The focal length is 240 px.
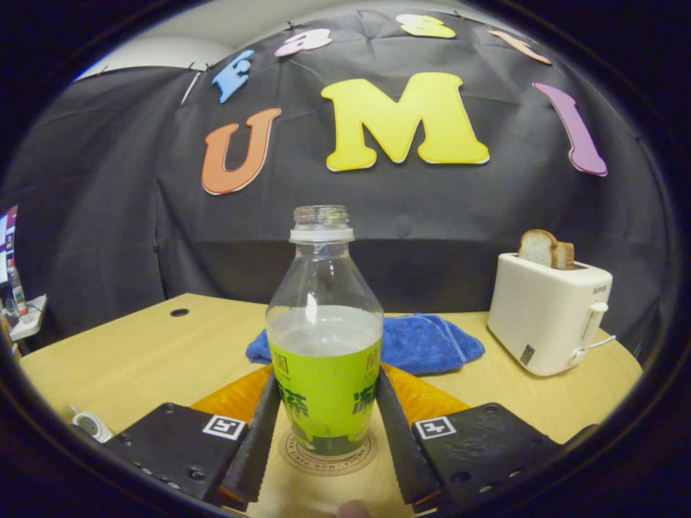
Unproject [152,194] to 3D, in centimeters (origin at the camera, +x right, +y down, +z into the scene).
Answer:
(-81.7, -32.4, 69.0)

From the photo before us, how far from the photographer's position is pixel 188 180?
65.4 centimetres

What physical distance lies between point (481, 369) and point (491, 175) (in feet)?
1.269

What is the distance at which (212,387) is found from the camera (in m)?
0.230

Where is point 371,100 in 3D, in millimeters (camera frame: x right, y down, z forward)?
(68, -419, 412)

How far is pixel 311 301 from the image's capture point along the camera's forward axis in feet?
0.313

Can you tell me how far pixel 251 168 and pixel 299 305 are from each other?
1.948 feet

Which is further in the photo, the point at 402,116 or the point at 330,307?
the point at 402,116

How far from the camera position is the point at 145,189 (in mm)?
652

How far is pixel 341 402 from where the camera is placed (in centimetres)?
9.2

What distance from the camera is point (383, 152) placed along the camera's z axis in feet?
1.398

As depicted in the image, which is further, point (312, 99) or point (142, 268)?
point (142, 268)

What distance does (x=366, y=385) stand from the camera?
0.099m

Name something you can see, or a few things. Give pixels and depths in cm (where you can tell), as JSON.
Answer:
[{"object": "water bottle", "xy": [324, 338]}, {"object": "wood-grain table", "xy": [157, 352], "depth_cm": 28.6}, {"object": "smooth white toaster", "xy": [545, 313]}, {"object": "fluffy blue towel", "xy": [423, 342], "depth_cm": 33.1}]

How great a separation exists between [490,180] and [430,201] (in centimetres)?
13.8

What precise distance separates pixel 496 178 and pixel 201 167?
86.4 centimetres

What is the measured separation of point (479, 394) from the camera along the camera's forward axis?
0.207 metres

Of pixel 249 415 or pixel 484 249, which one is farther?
pixel 484 249
